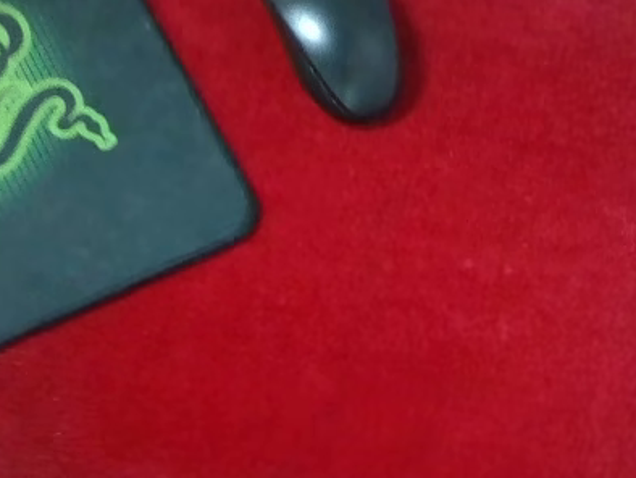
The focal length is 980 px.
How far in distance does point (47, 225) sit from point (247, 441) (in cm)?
13.8

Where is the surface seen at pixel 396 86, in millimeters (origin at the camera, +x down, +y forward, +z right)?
(-75, 483, 38)

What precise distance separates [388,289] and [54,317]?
150mm

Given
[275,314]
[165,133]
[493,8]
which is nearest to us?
[275,314]

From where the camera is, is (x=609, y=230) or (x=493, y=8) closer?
(x=609, y=230)

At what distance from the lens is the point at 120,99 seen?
0.488 meters

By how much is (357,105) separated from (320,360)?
5.00 inches

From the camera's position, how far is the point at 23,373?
16.96 inches

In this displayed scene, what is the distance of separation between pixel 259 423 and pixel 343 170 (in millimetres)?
130

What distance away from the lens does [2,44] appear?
50.1 cm

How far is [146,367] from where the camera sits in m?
0.432

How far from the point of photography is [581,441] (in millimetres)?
422

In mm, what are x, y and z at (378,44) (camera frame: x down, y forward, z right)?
(-94, 475, 29)

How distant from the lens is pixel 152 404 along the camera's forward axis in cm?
42.5

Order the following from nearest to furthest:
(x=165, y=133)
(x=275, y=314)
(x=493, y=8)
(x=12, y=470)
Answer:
(x=12, y=470)
(x=275, y=314)
(x=165, y=133)
(x=493, y=8)

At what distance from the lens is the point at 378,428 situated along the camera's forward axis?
422 millimetres

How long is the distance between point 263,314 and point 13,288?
11.2cm

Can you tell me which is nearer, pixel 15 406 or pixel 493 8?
pixel 15 406

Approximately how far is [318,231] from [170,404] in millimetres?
105

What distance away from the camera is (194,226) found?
45.8 centimetres

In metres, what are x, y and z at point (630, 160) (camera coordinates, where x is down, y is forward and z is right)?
(-0.038, 0.480, 0.153)

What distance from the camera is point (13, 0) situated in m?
0.513

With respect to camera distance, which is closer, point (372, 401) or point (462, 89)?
point (372, 401)
